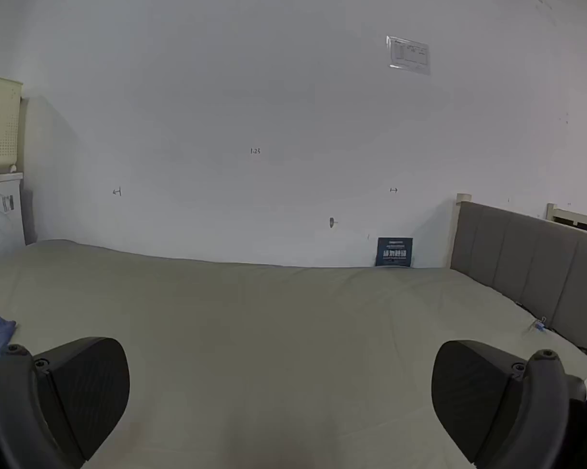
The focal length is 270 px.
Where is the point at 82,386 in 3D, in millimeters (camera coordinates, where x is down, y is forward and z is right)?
(43, 52, -56)

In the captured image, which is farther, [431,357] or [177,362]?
[431,357]

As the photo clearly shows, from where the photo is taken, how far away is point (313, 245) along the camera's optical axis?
46.29 inches

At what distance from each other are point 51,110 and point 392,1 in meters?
1.808

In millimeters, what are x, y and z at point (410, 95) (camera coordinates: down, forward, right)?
(-609, 1045, 534)

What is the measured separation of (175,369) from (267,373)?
0.183m

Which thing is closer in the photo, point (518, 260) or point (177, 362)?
point (177, 362)

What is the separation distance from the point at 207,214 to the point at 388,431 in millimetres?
1001

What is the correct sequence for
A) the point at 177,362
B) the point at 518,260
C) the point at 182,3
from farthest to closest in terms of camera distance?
the point at 182,3 > the point at 518,260 > the point at 177,362

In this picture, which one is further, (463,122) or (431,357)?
(463,122)

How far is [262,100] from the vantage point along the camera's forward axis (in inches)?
40.12

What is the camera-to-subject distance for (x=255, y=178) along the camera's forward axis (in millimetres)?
1094

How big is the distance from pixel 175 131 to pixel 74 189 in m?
0.619

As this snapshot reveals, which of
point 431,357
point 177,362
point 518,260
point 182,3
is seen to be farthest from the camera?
point 182,3

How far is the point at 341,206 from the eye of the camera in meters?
1.144

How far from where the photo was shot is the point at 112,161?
1.032 meters

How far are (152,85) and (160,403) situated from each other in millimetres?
1171

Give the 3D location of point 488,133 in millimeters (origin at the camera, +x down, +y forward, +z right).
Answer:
(-488, 1100, 1002)

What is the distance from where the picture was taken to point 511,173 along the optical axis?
45.56 inches

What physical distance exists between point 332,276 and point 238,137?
26.27 inches

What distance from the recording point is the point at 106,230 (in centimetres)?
110.3

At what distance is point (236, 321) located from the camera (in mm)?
679

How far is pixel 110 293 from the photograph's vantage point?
2.324 feet
